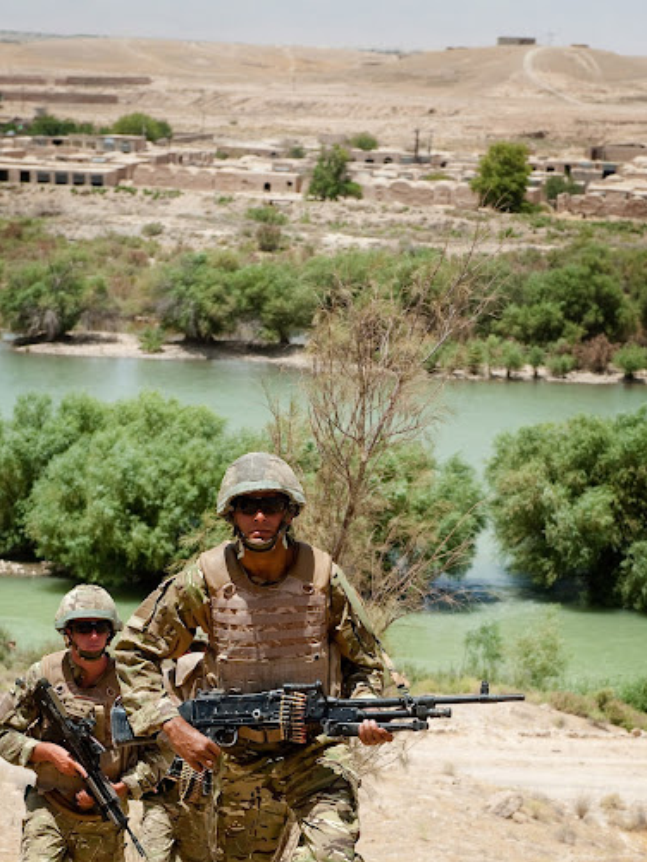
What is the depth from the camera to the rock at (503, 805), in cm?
1524.2
